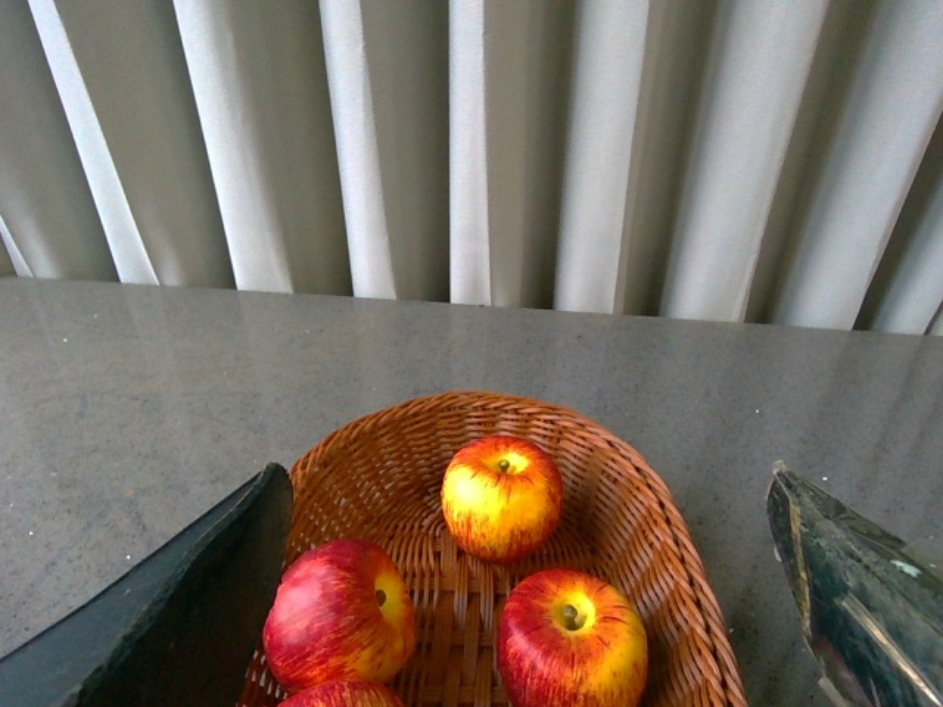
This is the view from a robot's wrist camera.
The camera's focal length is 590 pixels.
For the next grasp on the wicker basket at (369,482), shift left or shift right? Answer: left
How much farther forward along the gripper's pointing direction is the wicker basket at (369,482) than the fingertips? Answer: roughly 23 centimeters
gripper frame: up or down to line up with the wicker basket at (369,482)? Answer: down
